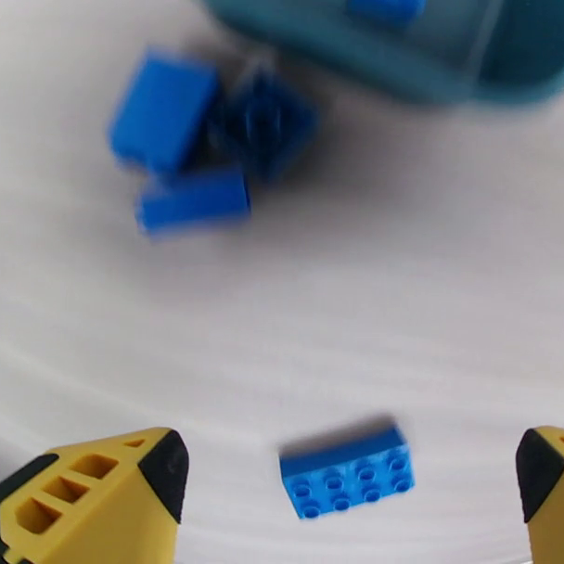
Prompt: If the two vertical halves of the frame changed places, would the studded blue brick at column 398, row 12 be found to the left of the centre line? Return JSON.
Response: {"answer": "yes"}

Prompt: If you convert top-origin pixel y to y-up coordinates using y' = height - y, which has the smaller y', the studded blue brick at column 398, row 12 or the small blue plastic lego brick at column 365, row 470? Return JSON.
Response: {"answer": "the small blue plastic lego brick"}

